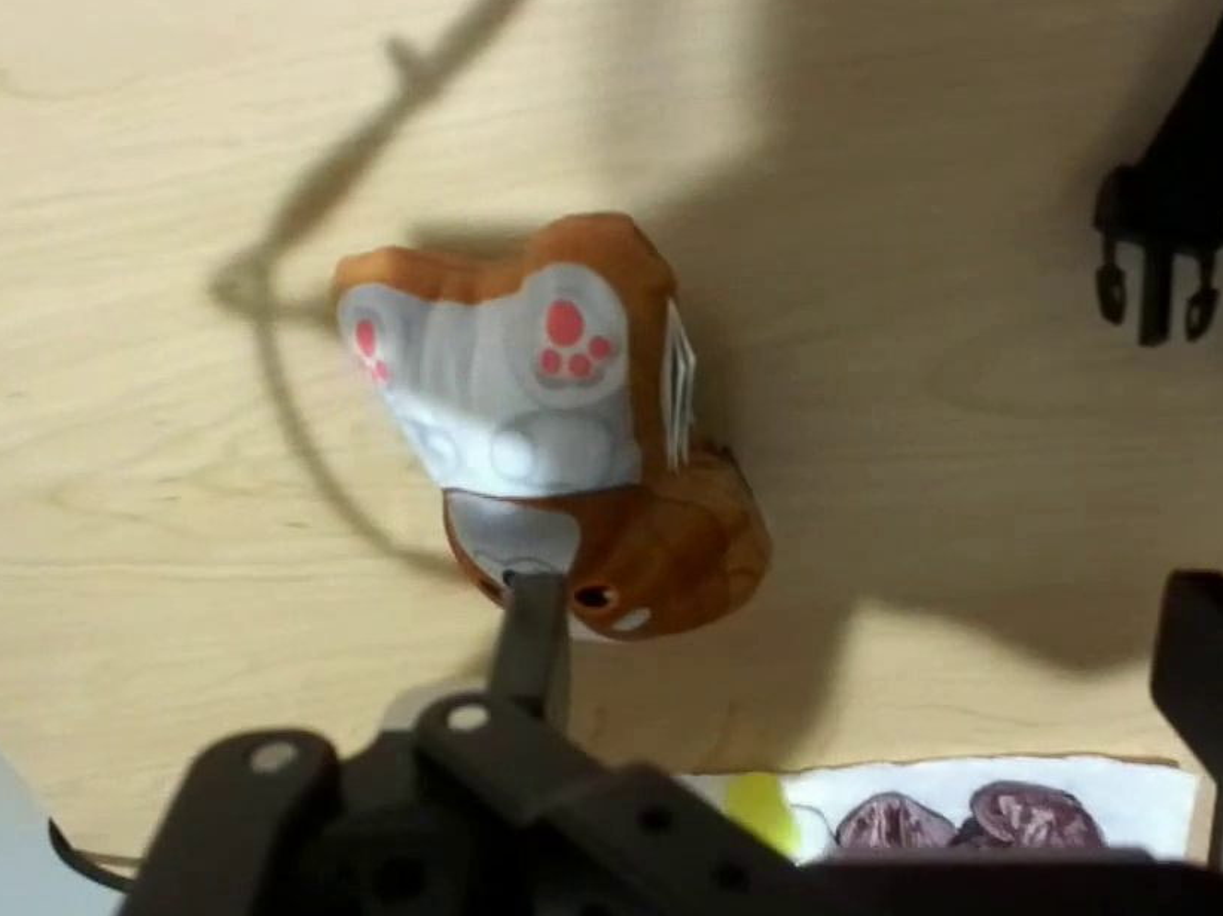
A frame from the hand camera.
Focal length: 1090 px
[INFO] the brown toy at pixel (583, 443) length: 11cm
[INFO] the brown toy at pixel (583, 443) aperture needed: 7cm
